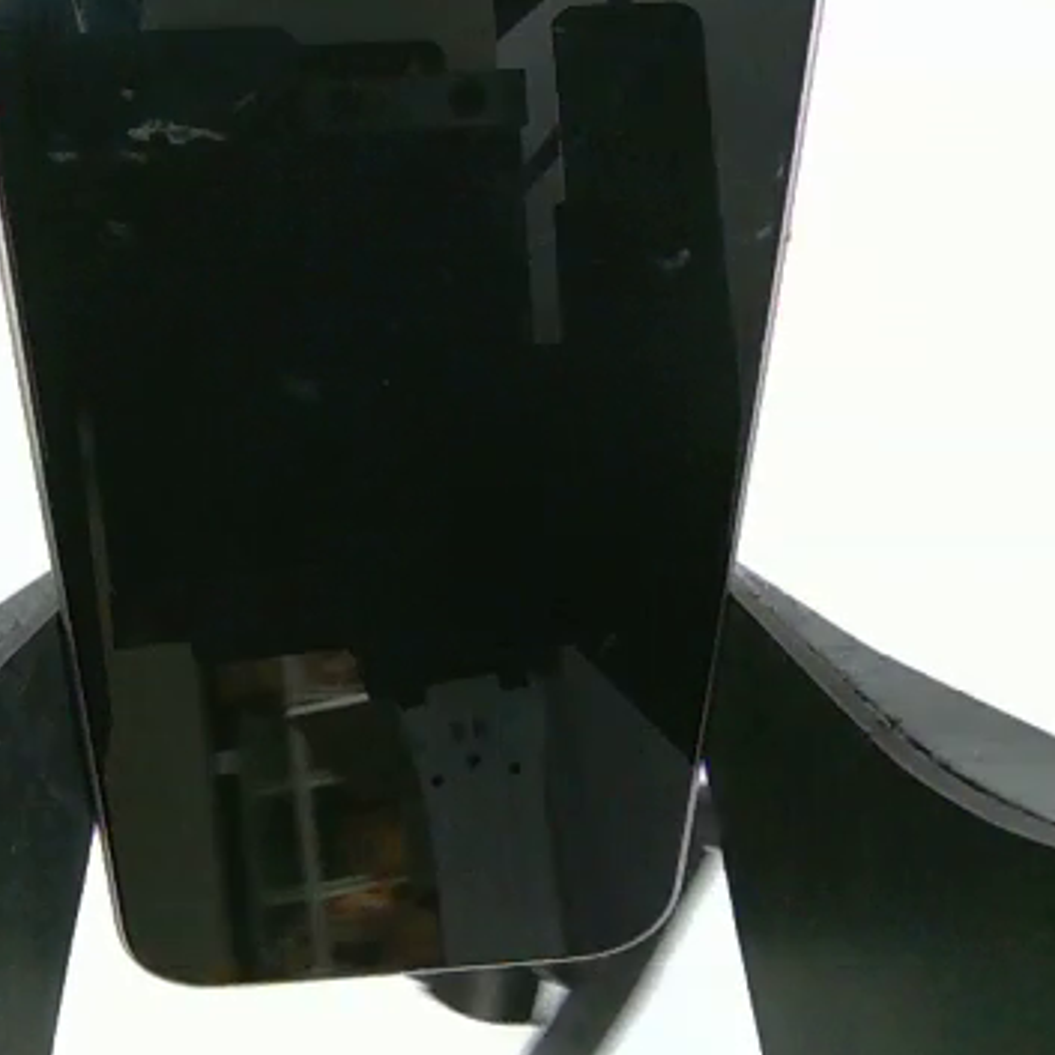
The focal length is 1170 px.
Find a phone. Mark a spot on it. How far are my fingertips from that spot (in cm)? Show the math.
Where the fingertips would meet: at (404, 579), depth ~ 14.9 cm
Phone: at (390, 201), depth ~ 10.2 cm
Ahead = object depth - fingertip depth = 10.2 - 14.9 = -4.7 cm
Right of the fingertips ~ -0.1 cm
Down from the fingertips ~ -3.8 cm
Distance = sqrt(ahead**2 + right**2 + down**2) = sqrt((-4.7)**2 + (-0.1)**2 + (-3.8)**2) = 6.0 cm
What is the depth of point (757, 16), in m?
0.096
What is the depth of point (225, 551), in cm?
11.3
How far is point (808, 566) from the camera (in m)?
0.433
